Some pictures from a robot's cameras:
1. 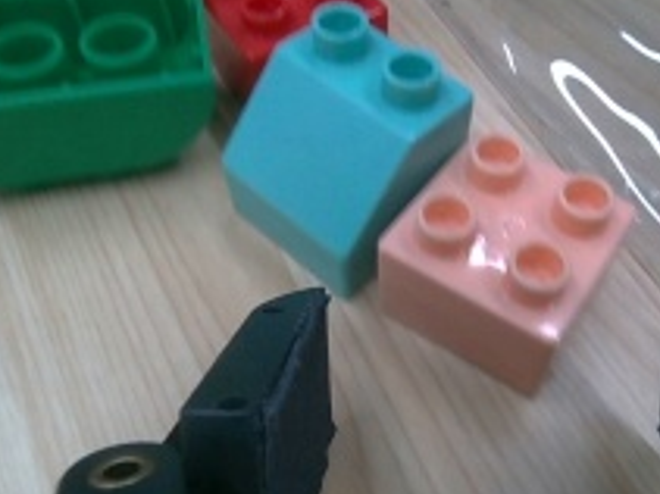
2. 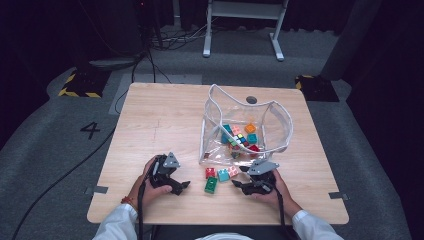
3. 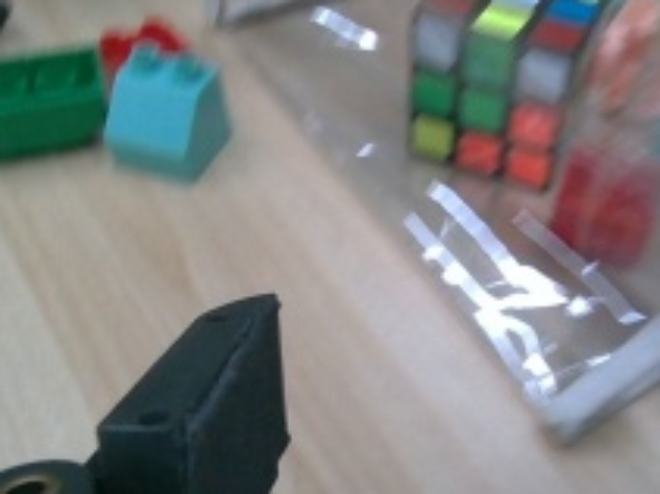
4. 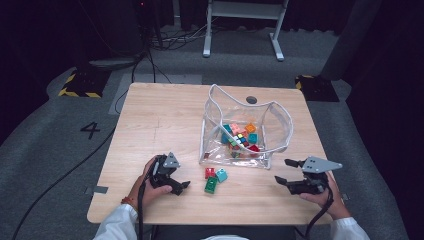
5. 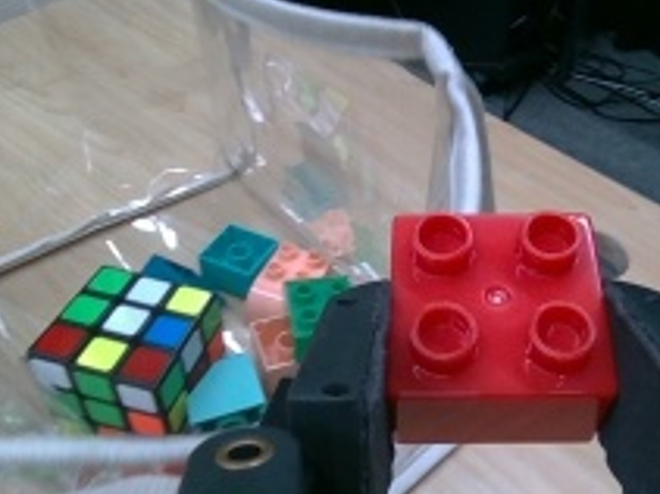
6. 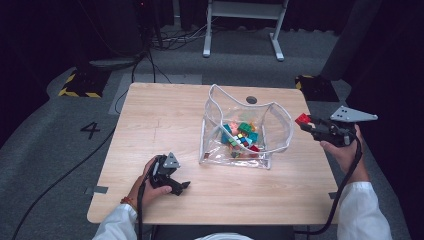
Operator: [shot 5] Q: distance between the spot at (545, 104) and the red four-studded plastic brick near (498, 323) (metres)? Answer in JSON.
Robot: {"result_m": 1.924}
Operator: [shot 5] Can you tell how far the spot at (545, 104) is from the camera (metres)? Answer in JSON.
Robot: {"result_m": 1.878}
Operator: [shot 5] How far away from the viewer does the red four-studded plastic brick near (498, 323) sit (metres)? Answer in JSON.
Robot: {"result_m": 0.092}
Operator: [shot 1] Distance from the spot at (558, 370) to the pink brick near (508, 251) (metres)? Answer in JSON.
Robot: {"result_m": 0.025}
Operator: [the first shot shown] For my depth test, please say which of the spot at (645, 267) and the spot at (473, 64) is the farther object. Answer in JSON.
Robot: {"result": "spot at (473, 64)"}
